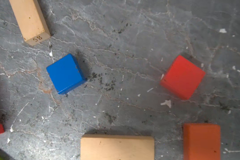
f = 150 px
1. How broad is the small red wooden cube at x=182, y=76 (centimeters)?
About 3.2 cm across.
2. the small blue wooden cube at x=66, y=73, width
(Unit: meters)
My estimate is 0.032 m.
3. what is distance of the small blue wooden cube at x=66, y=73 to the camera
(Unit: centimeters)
15.4 cm, roughly.
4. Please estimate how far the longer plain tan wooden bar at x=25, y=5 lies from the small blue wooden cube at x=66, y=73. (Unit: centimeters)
That's roughly 8.1 cm.
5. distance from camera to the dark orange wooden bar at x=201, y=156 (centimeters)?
Somewhere near 14.5 cm.
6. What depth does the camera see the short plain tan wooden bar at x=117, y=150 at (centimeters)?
The depth is 15.1 cm.
